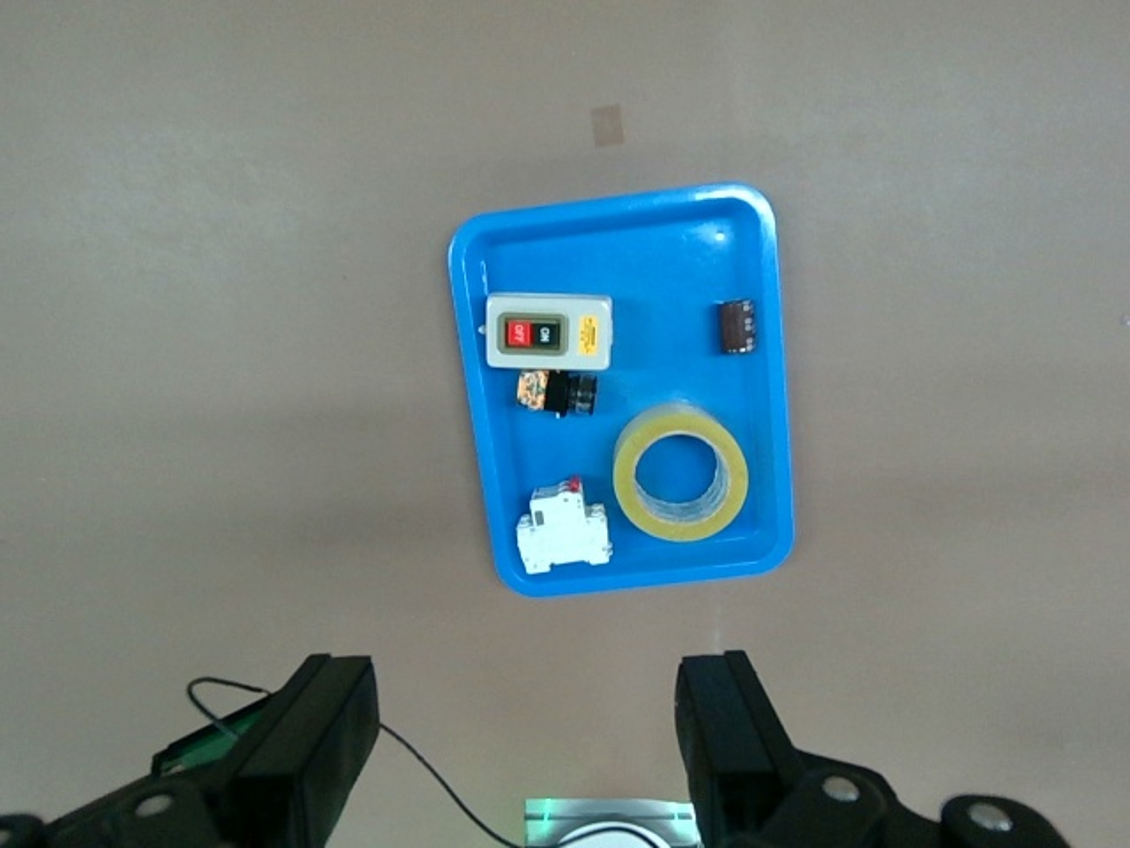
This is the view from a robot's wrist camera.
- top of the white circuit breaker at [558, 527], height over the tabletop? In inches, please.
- Around 1.5 inches
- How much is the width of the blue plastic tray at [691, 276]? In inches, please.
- Around 10.4 inches
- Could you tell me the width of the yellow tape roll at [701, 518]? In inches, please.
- Around 4.6 inches
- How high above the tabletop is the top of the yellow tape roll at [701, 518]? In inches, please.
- Around 2.1 inches
